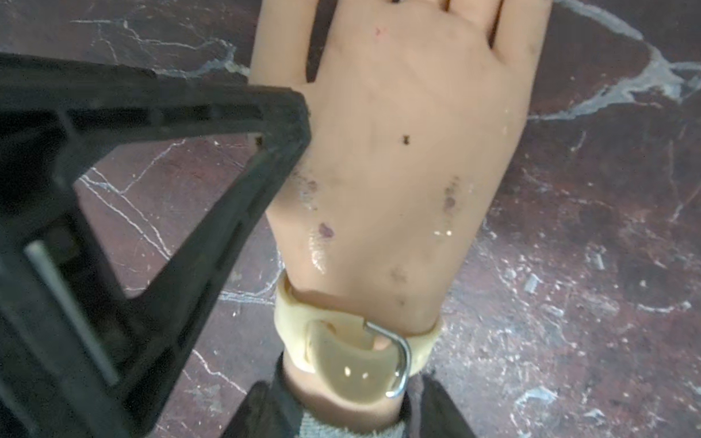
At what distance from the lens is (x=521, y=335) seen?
0.519ft

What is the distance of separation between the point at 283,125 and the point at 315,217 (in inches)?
1.08

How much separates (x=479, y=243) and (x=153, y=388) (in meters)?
0.119

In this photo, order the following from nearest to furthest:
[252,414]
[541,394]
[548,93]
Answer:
[252,414]
[548,93]
[541,394]

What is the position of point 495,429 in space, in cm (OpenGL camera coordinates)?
(6.0, -8.0, -17.0)

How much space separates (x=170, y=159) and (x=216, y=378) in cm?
10.4

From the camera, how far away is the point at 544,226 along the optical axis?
0.479 feet

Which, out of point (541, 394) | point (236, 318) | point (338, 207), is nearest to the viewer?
point (338, 207)

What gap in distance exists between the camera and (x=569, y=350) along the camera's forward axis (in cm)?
15.5

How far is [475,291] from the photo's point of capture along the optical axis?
6.24 inches

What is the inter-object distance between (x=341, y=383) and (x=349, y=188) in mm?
53

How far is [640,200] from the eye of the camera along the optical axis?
136 mm

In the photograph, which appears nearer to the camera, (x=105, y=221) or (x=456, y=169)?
(x=456, y=169)

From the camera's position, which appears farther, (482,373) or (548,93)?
(482,373)

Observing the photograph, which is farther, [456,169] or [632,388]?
[632,388]

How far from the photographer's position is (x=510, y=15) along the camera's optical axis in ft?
0.373

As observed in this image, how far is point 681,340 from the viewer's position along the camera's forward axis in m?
0.144

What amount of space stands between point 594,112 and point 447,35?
0.062 m

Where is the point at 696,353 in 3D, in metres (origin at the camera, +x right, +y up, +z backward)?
(0.122, -0.044, -0.144)

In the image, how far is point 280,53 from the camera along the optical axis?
0.387ft

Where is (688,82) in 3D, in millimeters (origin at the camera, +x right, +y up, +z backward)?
(110, 42, -124)

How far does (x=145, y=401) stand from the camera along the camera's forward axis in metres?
0.077

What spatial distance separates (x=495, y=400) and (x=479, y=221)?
3.33 inches
